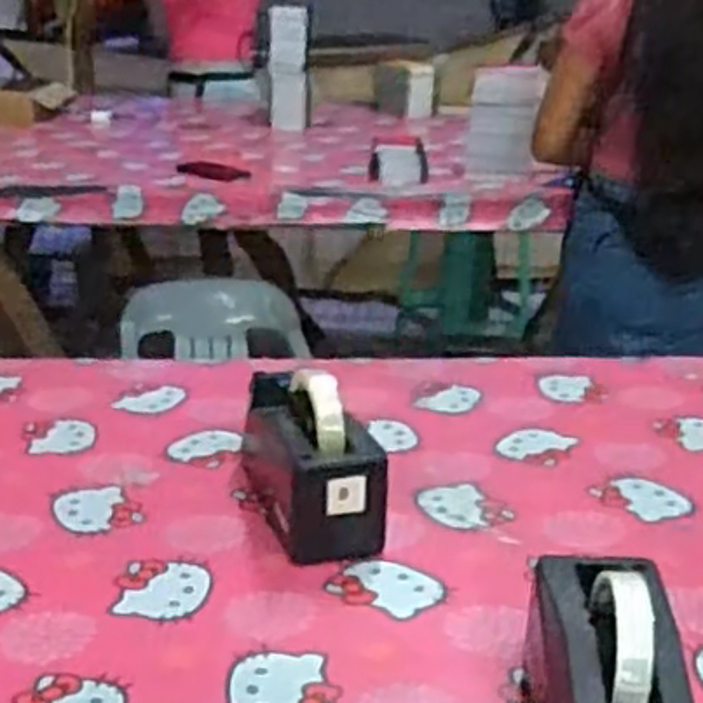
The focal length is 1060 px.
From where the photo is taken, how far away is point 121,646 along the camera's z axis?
2.362 feet

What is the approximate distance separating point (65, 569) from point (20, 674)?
5.26 inches

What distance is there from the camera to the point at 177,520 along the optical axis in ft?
2.904

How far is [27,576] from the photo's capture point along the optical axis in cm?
80.0

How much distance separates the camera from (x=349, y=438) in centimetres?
83.7

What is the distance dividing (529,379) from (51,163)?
1.481m

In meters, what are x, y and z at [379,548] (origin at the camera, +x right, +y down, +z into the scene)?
(0.022, 0.159, 0.838)

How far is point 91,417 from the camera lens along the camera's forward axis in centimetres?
108.3

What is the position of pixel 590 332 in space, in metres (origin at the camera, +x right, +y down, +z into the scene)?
(0.453, -0.032, 2.047)

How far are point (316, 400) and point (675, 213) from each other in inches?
51.11

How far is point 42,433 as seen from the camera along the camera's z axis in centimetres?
104.4

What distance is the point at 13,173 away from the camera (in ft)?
7.509

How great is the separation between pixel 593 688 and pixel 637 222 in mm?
1478

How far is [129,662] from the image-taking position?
70.4cm

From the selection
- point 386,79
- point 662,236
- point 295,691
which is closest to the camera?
point 295,691

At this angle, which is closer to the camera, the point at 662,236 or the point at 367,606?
the point at 367,606

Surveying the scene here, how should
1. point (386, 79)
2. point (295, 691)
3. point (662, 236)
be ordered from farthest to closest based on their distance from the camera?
point (386, 79), point (662, 236), point (295, 691)

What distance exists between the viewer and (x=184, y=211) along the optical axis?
81.90 inches

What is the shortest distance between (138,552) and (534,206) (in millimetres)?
1515

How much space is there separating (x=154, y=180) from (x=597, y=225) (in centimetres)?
89.6

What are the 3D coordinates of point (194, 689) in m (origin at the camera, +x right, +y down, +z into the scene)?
(-0.104, 0.224, 0.678)

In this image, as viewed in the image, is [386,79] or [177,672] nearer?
[177,672]
